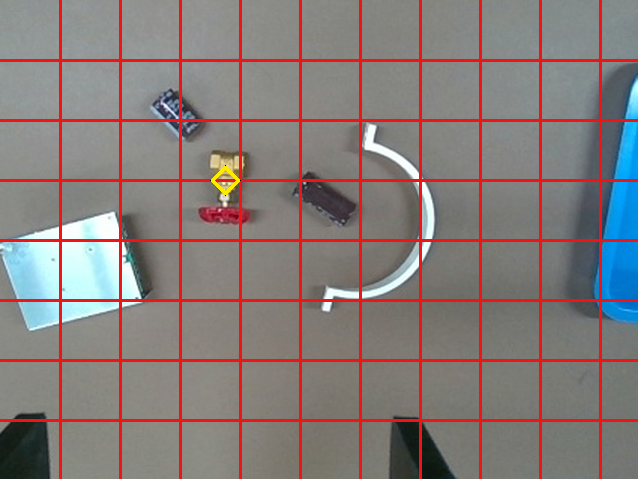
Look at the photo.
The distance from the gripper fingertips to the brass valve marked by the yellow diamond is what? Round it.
44 cm.

